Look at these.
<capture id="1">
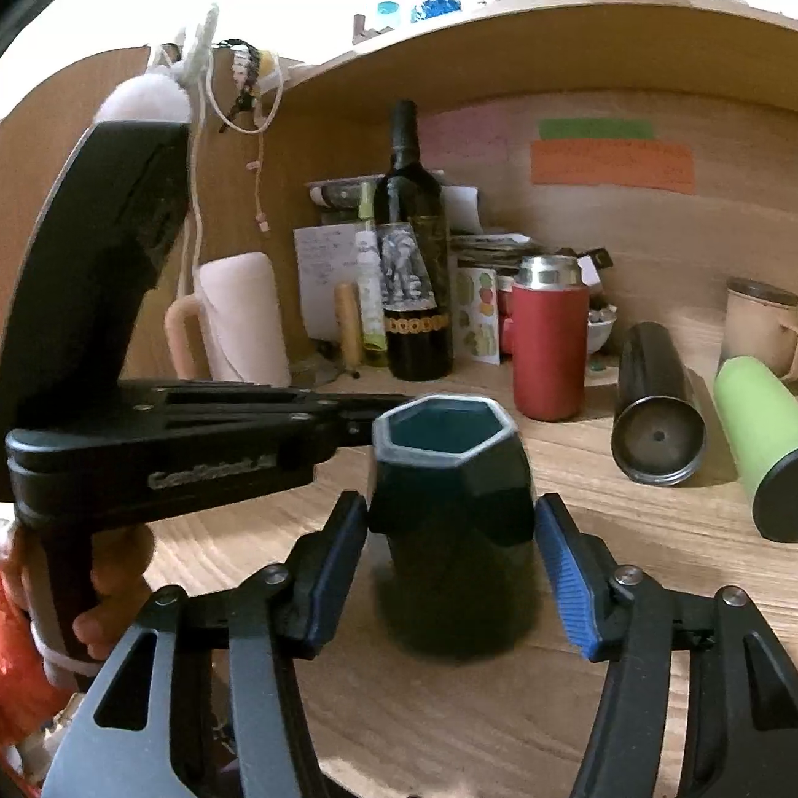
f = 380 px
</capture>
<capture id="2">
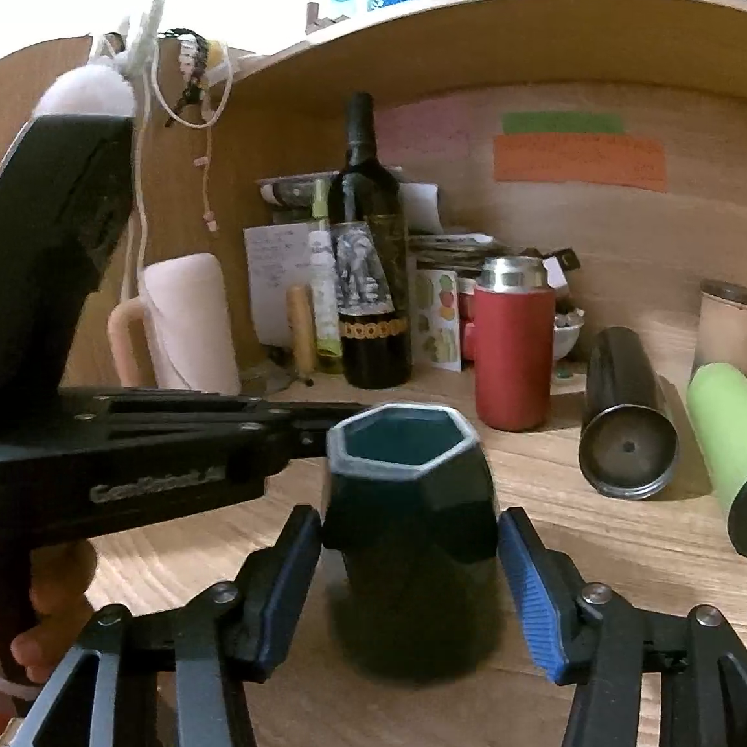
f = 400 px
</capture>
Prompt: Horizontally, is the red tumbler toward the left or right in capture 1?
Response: right

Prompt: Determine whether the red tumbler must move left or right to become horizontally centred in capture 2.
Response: left

